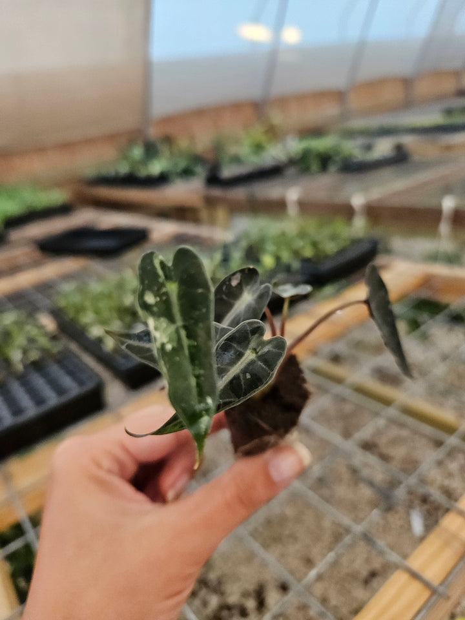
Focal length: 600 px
Not the length, the width: how wide is the tray of seedlings at (298, 251)? Answer in meters. Leave out the unit.
0.27
Ranking the black plastic tray at (93, 240) and the tray of seedlings at (298, 251) by distance from the camera, which comes out farther?
black plastic tray
